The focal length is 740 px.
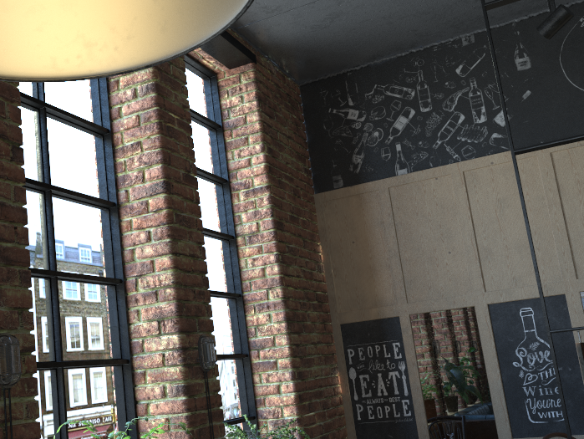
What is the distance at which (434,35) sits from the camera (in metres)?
4.77

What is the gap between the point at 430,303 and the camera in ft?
15.3

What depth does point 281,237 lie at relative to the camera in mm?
4299

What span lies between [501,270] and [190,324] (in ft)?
7.26

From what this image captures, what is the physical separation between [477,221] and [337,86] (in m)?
1.30

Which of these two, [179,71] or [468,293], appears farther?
[468,293]

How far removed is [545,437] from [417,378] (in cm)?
81

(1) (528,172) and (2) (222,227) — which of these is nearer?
(2) (222,227)

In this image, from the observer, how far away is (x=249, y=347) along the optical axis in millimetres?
4177

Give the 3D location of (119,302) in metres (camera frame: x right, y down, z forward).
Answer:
(-0.73, 0.36, 3.09)

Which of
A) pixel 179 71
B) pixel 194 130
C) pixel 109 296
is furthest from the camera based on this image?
pixel 194 130

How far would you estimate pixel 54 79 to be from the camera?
43.9 inches

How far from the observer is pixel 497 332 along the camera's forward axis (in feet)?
14.8

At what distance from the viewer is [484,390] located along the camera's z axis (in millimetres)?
4476

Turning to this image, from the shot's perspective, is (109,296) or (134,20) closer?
(134,20)

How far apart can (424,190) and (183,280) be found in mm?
2156

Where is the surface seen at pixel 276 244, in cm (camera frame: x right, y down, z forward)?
(-9, 14, 422)

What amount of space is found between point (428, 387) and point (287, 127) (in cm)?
182

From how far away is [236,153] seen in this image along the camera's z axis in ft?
14.4

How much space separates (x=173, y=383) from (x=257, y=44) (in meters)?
2.31

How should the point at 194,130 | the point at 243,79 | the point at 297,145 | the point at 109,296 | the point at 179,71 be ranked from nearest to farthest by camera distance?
1. the point at 109,296
2. the point at 179,71
3. the point at 194,130
4. the point at 243,79
5. the point at 297,145

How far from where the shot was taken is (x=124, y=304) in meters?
3.08

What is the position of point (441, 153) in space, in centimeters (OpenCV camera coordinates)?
(92, -41, 479)
